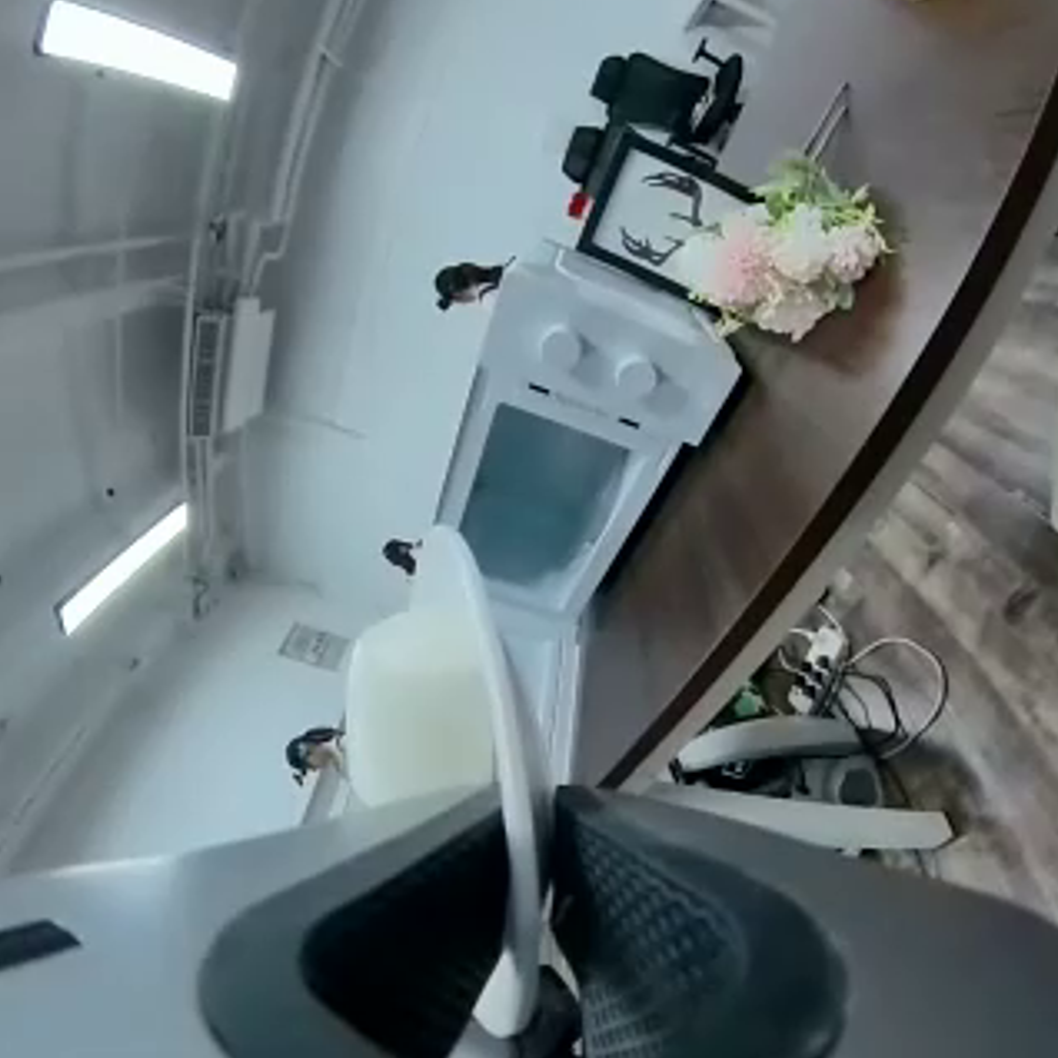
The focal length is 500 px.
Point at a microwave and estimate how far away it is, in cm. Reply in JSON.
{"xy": [597, 377], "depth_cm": 47.6}
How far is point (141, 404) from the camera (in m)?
2.779
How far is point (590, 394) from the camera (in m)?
0.488
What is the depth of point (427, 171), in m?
2.779
